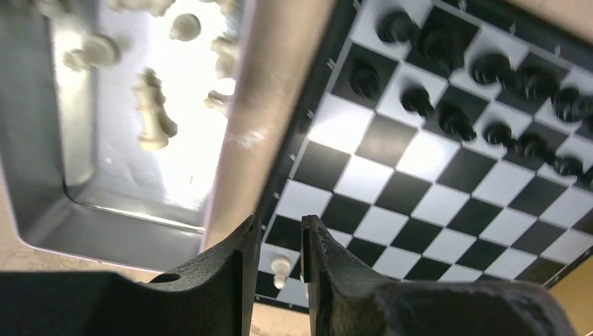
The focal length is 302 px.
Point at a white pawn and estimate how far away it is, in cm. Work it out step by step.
Location: (280, 264)
Edges: (279, 255), (284, 285)
Span in the image = sqrt((284 - 279)^2 + (285 - 255)^2) = 30 px
Physical span ≈ 2.4 cm
Distance = focal length * physical span / span in the image = 302 * 2.4 / 30 = 24.2 cm
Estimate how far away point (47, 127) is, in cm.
18.9
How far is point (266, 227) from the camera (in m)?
0.23
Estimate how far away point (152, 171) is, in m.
0.22
